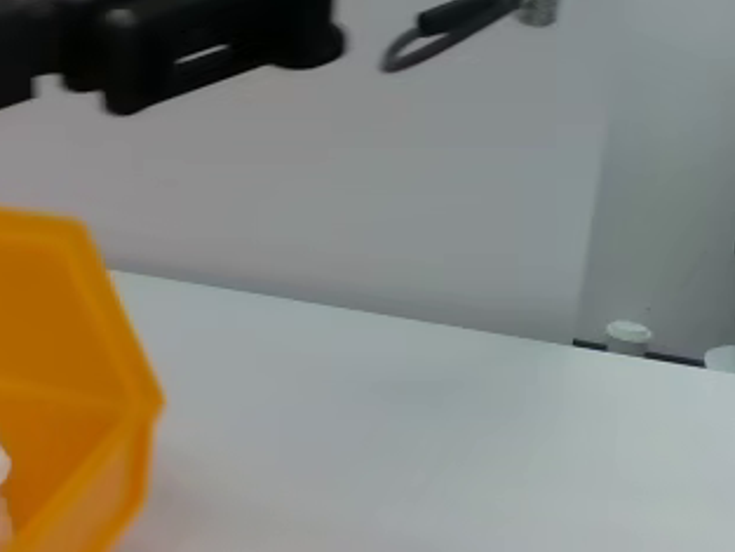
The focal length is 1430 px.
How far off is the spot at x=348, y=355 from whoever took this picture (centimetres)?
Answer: 73.8
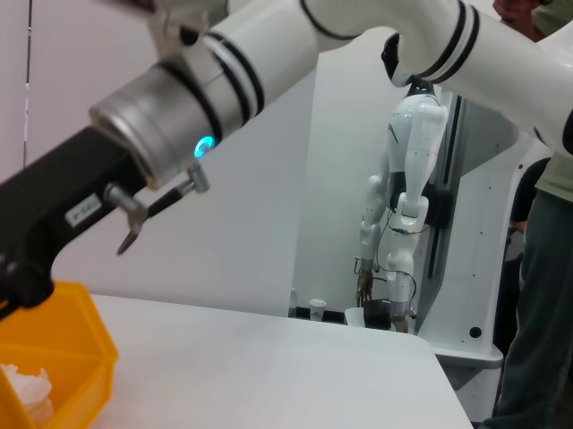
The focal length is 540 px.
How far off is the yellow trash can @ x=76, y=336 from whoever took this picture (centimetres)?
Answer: 46.5
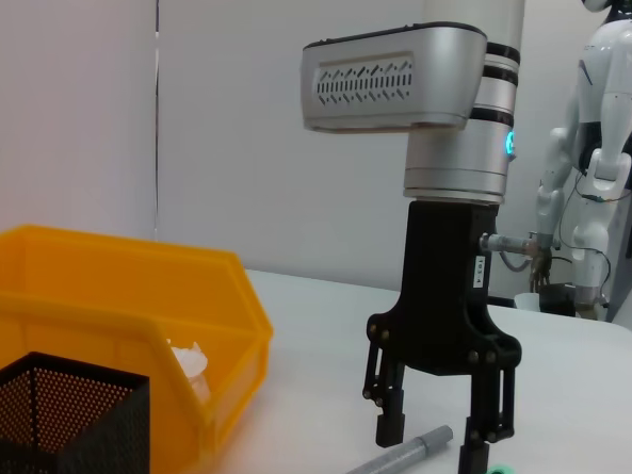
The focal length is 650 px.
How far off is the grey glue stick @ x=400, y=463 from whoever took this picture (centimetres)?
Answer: 44.1
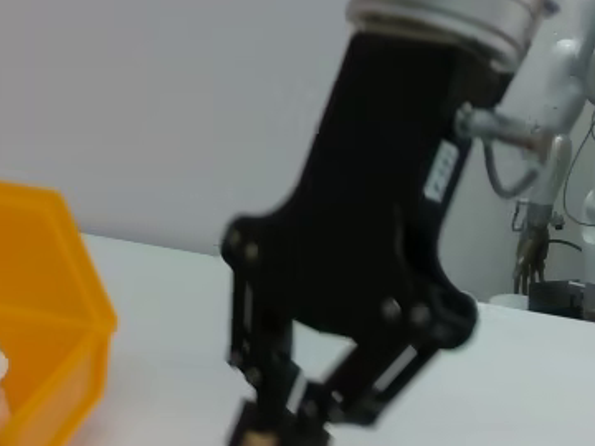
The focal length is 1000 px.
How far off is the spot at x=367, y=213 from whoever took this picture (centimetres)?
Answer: 31.7
